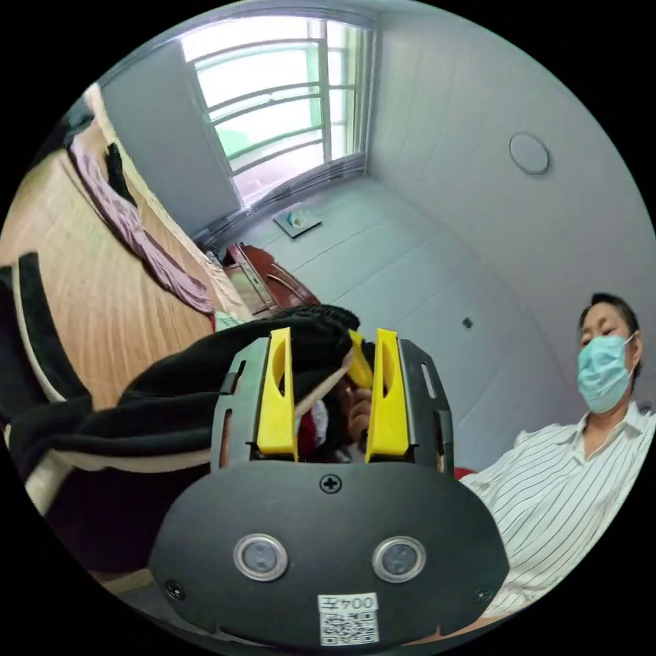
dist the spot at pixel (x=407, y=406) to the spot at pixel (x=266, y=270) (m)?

2.34

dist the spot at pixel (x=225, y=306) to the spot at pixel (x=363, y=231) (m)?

1.95

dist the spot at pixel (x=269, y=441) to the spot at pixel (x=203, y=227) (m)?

2.94

